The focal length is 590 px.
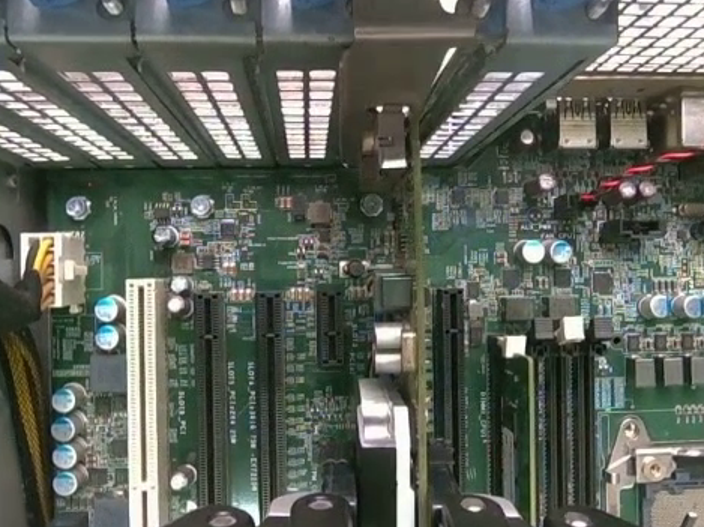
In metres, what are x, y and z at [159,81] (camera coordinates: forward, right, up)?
(0.117, -0.038, 0.036)

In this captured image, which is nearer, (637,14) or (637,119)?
(637,14)

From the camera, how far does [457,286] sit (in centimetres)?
21.0

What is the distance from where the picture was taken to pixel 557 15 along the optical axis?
10.2 centimetres

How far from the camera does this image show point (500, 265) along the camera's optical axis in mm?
211

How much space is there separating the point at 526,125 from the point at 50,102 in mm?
149

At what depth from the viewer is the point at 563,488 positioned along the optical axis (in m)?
0.207

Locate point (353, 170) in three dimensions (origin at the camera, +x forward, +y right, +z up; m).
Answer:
(0.208, 0.001, 0.033)

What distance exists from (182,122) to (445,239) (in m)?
0.102

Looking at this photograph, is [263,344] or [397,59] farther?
[263,344]

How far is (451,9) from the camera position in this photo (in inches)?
3.97

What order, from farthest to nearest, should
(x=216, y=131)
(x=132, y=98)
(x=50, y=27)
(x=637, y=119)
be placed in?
(x=637, y=119)
(x=216, y=131)
(x=132, y=98)
(x=50, y=27)

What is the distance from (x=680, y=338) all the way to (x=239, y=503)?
0.169m

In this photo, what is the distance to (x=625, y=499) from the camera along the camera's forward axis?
21.1 cm

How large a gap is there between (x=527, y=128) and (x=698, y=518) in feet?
0.506

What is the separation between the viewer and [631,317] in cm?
21.4

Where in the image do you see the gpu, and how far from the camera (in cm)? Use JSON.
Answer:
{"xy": [386, 433], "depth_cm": 13.1}

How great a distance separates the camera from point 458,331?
0.203 meters

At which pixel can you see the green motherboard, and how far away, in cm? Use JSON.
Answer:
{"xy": [306, 280], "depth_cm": 20.6}
